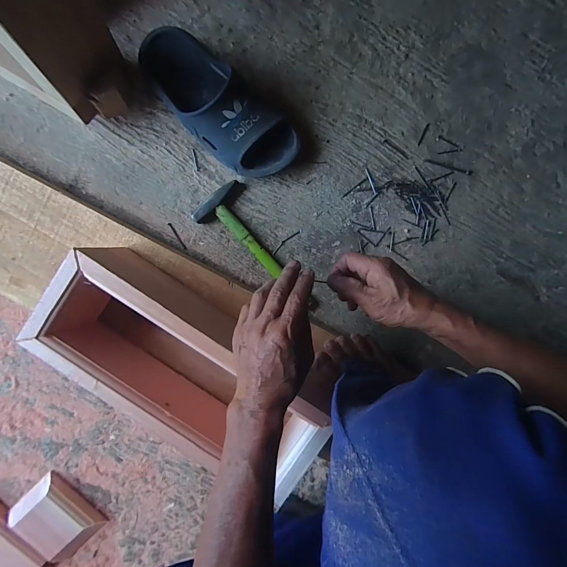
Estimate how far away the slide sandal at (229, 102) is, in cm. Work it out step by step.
Edge pixels: (145, 37), (284, 169)
True size ≈ 28.8 cm
Apparent size = √((284 - 145)² + (169 - 37)²) = 192 px
Focal length ≈ 320 px
Depth = focal length · true size / apparent size = 320 · 28.8 / 192 = 48.0 cm
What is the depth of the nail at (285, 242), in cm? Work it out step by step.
Edge pixels: (272, 254), (301, 229)
True size ≈ 6.3 cm
Apparent size = √((301 - 272)² + (254 - 229)²) = 38 px
Depth = focal length · true size / apparent size = 320 · 6.3 / 38 = 53.1 cm
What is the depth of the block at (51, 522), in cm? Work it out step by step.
Edge pixels: (27, 491), (81, 546)
True size ≈ 13.3 cm
Apparent size = √((81 - 27)² + (546 - 491)²) = 77 px
Depth = focal length · true size / apparent size = 320 · 13.3 / 77 = 55.3 cm
